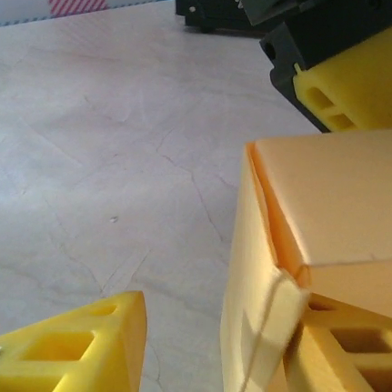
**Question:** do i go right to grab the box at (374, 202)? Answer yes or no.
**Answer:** Yes

